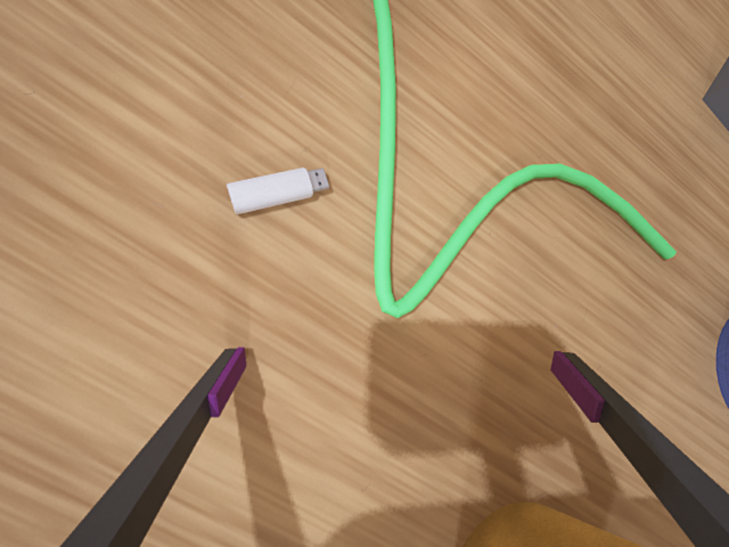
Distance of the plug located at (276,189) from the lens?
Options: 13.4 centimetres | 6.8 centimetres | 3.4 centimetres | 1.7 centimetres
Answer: 13.4 centimetres
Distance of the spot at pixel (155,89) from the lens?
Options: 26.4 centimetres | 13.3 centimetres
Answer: 13.3 centimetres
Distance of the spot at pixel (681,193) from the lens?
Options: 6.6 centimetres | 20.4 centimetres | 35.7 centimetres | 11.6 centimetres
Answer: 20.4 centimetres
